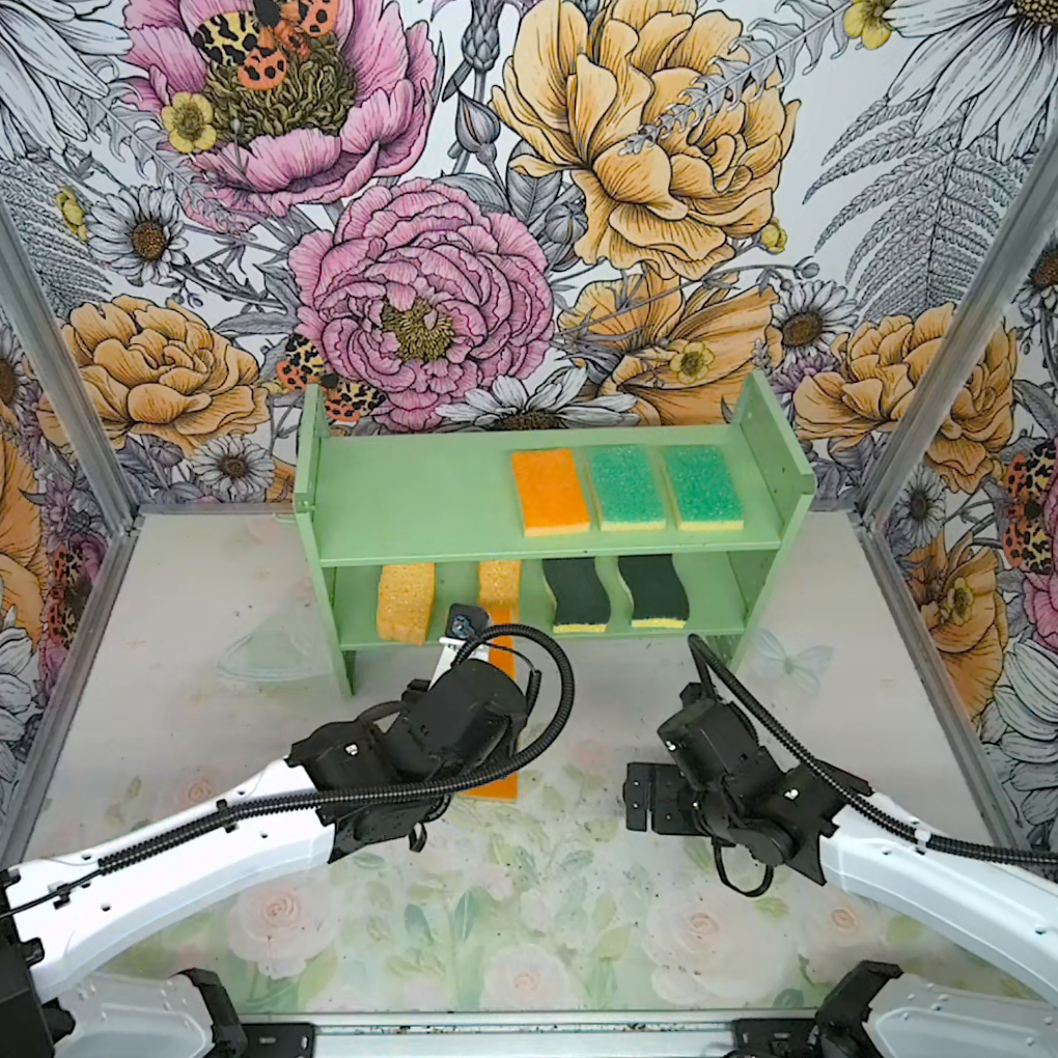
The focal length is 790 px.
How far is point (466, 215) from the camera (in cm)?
94.0
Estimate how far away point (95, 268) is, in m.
0.983
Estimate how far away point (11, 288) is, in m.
0.960
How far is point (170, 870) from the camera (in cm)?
45.7
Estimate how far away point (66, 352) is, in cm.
106.2
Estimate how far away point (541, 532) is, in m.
0.831
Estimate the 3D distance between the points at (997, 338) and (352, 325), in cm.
83.1
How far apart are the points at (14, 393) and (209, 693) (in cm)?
45.1
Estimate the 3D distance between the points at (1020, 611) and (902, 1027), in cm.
58.0
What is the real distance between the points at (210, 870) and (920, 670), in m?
0.984
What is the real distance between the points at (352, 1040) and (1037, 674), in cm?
87.5
